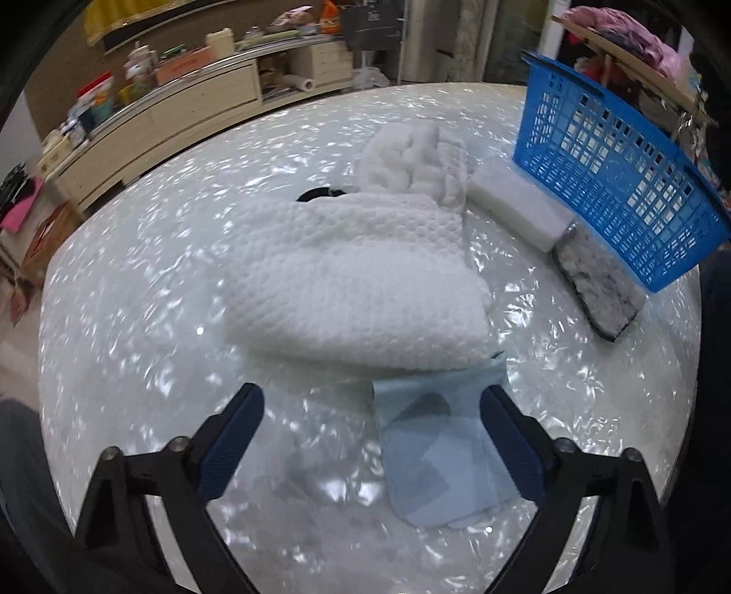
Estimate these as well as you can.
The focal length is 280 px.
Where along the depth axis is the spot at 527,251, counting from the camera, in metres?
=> 0.179 metres
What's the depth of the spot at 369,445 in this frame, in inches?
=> 4.6 inches
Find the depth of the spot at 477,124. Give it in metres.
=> 0.287 metres
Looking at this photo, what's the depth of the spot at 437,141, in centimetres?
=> 21.3 centimetres
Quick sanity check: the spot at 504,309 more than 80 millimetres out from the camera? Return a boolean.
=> True
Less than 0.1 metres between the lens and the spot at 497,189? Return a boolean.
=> False
